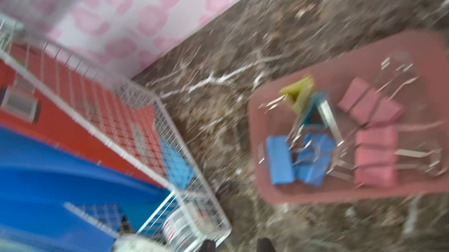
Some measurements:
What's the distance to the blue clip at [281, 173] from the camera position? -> 222 mm
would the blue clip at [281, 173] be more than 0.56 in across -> yep
